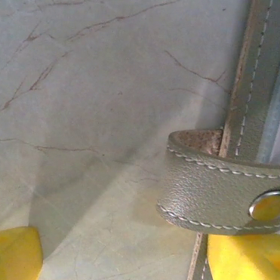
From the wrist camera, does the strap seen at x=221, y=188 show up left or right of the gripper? It's right for the strap seen at x=221, y=188.
